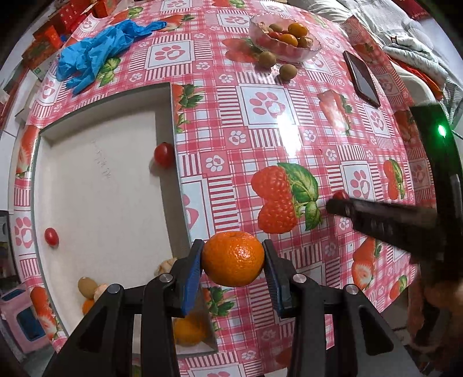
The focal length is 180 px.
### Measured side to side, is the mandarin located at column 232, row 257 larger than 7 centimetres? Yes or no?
No

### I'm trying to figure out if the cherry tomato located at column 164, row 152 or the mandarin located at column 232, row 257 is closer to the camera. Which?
mandarin

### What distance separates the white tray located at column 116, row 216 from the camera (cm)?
16.3

